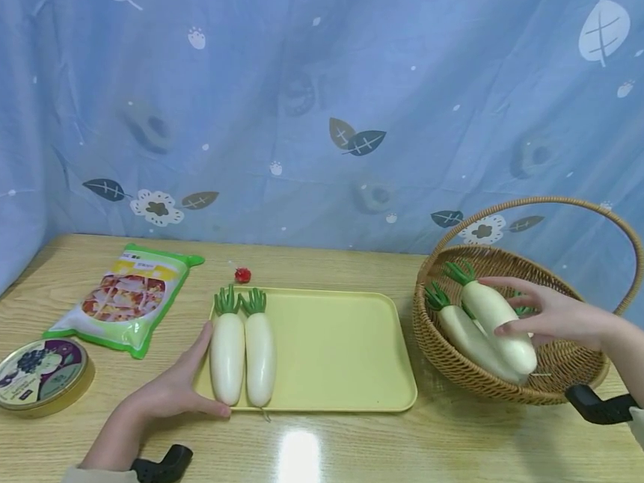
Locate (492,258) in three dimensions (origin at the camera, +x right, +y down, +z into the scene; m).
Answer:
(0.299, 0.034, 0.608)

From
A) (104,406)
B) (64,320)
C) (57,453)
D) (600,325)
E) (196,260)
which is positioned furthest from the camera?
(196,260)

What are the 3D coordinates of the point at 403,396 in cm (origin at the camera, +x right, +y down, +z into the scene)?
(11.3, 23.7, 47.8)

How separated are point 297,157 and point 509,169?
14.31 inches

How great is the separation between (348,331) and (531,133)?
1.487ft

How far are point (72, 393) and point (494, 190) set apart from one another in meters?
0.72

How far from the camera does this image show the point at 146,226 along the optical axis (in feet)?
2.18

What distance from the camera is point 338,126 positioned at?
1.723ft

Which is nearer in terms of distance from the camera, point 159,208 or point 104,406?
point 104,406

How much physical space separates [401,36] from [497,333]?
0.42m

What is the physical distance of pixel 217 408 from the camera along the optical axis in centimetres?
42.2

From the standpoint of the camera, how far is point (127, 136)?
1.754 ft

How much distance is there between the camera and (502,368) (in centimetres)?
41.1

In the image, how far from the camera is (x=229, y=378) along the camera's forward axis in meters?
0.45

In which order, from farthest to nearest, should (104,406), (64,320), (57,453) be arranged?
1. (64,320)
2. (104,406)
3. (57,453)

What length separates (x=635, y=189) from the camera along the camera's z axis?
1.873 ft

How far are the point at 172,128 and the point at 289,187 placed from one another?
0.672 ft

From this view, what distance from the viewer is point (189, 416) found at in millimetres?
430

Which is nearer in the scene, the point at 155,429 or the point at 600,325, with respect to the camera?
the point at 600,325

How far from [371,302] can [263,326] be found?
198 mm

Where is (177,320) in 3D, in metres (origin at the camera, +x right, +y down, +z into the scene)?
(-0.225, 0.136, 0.541)

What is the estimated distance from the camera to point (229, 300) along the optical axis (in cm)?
54.5

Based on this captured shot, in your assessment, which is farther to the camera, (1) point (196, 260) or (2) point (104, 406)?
(1) point (196, 260)
